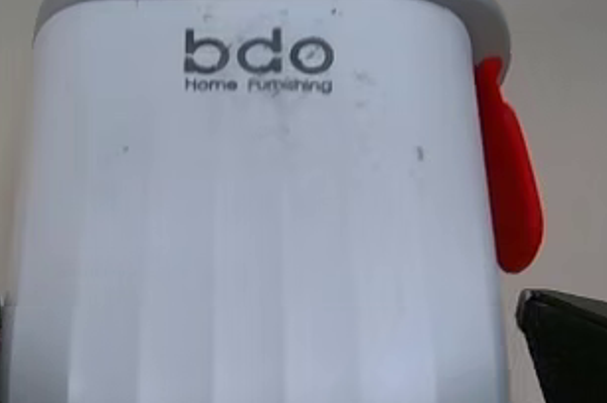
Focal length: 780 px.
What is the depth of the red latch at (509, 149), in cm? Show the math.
True size ≈ 3.2 cm
Edge pixels: (498, 60), (524, 268)
Size in pixels = √((524 − 498)² + (268 − 60)²) = 210 px
Distance from the camera = focal length × true size ÷ size in pixels = 780 × 3.2 ÷ 210 = 11.9 cm
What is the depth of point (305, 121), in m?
0.097
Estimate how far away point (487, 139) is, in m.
0.112
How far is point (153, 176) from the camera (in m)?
0.094
